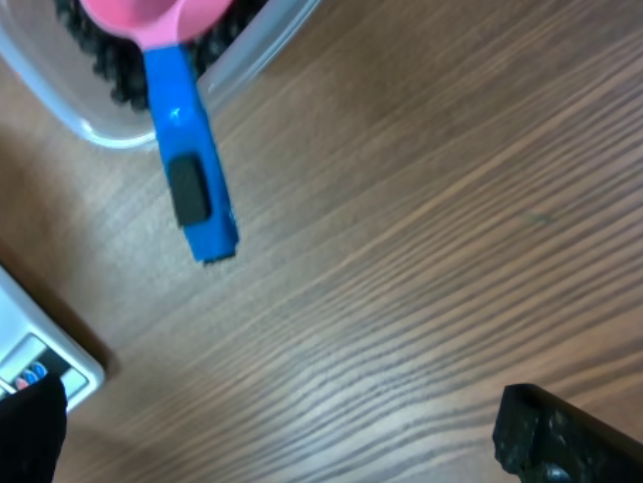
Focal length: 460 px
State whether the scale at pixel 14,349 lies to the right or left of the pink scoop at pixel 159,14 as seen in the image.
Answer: left
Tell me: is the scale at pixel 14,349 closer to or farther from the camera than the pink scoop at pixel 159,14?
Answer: farther
